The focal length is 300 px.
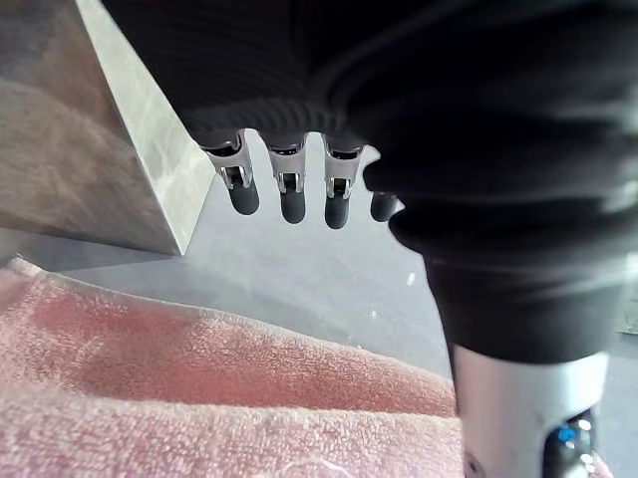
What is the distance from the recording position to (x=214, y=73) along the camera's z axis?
0.063m

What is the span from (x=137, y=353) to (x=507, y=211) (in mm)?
192

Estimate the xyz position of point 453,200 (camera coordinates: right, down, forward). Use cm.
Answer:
(2.2, -0.9, 5.2)

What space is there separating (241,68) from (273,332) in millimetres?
163

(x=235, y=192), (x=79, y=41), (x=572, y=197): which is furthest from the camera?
(x=235, y=192)

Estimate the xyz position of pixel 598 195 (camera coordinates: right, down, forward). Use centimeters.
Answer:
(3.9, -0.8, 4.3)

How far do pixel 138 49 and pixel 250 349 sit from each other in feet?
0.528

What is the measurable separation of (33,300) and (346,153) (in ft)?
0.640

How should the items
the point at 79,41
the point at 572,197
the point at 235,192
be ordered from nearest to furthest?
the point at 572,197 < the point at 79,41 < the point at 235,192

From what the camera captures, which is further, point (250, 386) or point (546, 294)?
point (250, 386)

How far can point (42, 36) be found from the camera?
0.244ft

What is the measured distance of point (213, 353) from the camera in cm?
17.9

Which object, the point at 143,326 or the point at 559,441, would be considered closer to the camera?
the point at 559,441

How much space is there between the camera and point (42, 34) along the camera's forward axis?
74 mm

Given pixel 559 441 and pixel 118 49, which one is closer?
pixel 559 441

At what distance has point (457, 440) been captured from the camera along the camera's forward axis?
7.10 inches

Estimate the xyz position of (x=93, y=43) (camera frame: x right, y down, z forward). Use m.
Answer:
(-0.062, -0.055, 0.077)

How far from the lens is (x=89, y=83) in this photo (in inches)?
3.46

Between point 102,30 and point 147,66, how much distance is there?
0.094 feet

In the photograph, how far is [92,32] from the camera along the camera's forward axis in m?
0.075

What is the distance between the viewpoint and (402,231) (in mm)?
62

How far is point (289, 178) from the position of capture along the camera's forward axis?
14.6 cm

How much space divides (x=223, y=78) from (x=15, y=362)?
0.190 m
